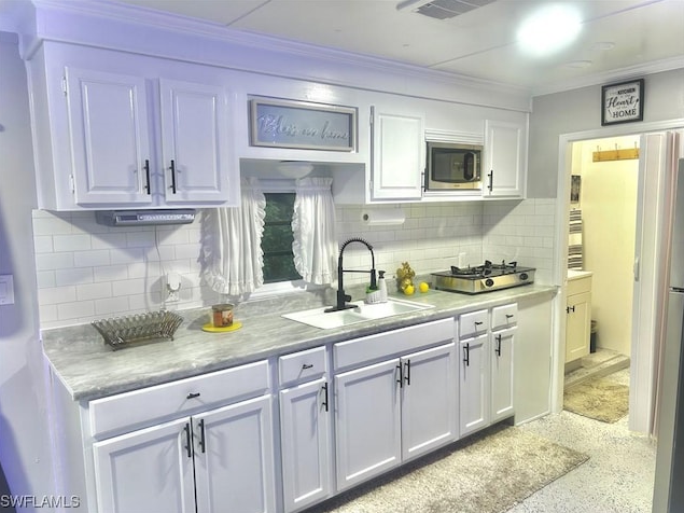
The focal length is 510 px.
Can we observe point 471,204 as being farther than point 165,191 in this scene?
Yes

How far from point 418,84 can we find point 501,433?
7.93ft

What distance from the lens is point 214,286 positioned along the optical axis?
111 inches

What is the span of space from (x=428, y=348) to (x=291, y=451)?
1017 millimetres

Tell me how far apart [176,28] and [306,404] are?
185cm

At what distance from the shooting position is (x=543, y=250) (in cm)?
386

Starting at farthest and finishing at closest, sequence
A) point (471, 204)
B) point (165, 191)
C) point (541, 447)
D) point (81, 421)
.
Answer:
point (471, 204) > point (541, 447) > point (165, 191) > point (81, 421)

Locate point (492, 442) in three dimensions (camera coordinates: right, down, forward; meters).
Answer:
(1.01, 1.25, 3.42)

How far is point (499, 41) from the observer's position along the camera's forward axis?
2.64 meters

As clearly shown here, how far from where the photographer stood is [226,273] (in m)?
2.83

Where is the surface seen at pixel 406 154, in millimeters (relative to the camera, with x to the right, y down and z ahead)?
(406, -640, 3205)

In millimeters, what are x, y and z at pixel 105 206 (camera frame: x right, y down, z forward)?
(-1012, -214, 2177)

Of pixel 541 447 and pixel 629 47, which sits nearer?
pixel 629 47

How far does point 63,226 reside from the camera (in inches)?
94.3

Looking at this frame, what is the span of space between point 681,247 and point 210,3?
211 cm

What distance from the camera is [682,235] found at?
1982mm

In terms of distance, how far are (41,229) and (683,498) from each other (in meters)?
2.95

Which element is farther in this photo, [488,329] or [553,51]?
[488,329]

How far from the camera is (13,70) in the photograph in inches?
89.1

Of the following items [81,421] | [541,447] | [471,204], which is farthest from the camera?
[471,204]

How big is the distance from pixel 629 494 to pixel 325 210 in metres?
2.36

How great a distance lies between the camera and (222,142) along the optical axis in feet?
8.03

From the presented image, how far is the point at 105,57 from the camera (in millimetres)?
2126
